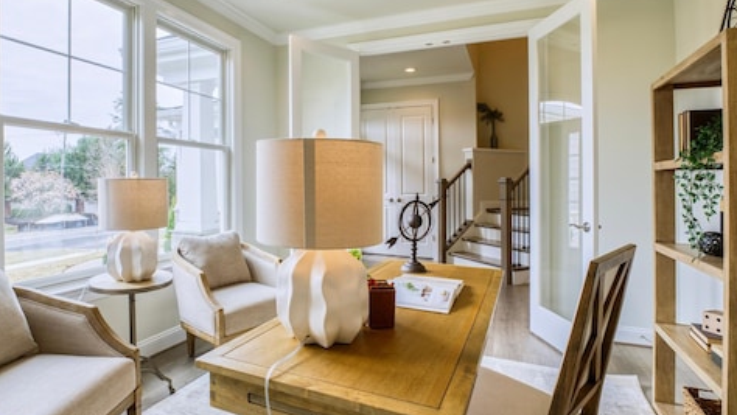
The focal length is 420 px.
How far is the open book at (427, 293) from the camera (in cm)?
152.2
